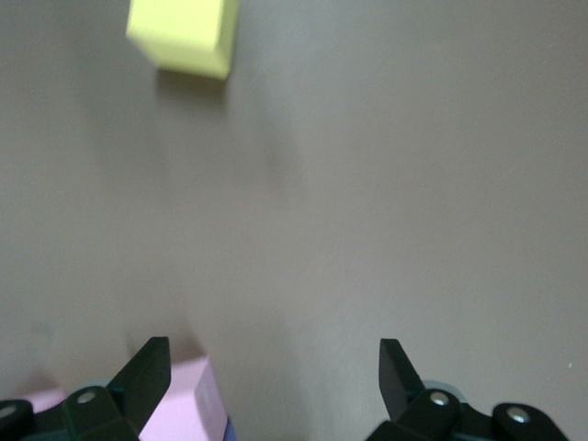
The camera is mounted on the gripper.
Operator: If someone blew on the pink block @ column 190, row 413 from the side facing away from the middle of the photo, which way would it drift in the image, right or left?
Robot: right
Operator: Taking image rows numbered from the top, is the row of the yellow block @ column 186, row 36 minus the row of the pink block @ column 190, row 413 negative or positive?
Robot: negative
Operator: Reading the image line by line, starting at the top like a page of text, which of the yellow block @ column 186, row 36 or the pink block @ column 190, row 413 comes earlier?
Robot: the yellow block
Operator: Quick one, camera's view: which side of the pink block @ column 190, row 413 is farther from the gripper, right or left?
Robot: left
